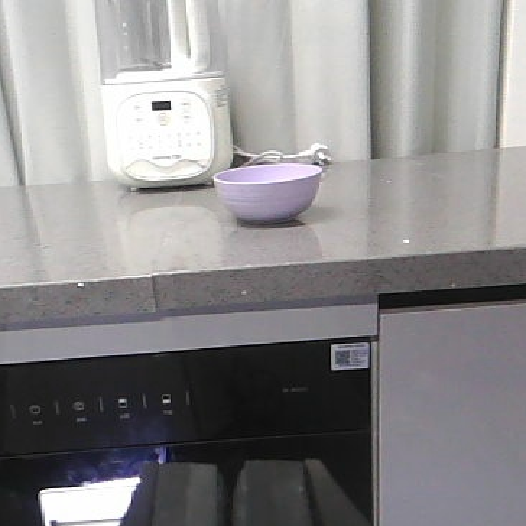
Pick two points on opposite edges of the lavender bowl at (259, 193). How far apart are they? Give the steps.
True size ≈ 11.6 cm
Edges: (218, 193), (315, 193)
Size in the image = 315 - 218 = 97 px
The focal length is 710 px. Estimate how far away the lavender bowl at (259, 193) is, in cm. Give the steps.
Depth = focal length · true size / size in the image = 710 · 11.6 / 97 = 84.9 cm
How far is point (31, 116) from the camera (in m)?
1.282
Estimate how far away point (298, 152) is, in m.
1.320
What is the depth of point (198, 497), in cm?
10.1
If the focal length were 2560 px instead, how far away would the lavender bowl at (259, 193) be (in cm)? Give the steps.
Depth = focal length · true size / size in the image = 2560 · 11.6 / 97 = 306.1 cm
